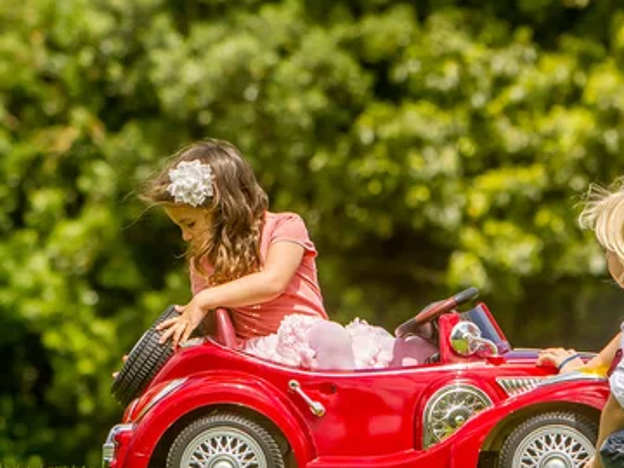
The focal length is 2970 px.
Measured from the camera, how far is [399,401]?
35.7 feet

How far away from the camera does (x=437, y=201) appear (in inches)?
1023

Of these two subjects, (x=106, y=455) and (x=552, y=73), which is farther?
(x=552, y=73)

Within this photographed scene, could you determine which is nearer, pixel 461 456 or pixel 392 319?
pixel 461 456

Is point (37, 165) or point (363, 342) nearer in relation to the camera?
point (363, 342)

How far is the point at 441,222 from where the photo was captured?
1019 inches

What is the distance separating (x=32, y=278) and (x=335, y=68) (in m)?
4.64

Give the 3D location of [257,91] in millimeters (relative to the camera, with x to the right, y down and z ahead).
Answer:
(-495, -1296, 26874)

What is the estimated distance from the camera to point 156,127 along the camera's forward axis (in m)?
28.1

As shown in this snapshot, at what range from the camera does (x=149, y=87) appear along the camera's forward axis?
28862mm

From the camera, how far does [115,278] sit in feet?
98.9

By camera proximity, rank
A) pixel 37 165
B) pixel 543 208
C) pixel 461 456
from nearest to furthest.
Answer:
pixel 461 456 < pixel 543 208 < pixel 37 165

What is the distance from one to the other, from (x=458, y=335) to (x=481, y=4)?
17370 millimetres

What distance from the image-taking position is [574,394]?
10.6 meters

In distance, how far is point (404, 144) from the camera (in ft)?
85.2

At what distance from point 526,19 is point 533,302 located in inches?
112

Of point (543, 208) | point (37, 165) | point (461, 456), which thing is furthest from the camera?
point (37, 165)

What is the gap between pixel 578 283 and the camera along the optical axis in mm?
27951

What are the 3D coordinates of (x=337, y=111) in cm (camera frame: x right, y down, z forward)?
(23, -113, 2733)

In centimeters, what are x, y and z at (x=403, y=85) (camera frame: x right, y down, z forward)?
(87, -141, 2827)

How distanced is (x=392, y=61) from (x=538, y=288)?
276 cm

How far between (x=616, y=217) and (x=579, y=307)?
19.0 m

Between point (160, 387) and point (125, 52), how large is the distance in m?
17.9
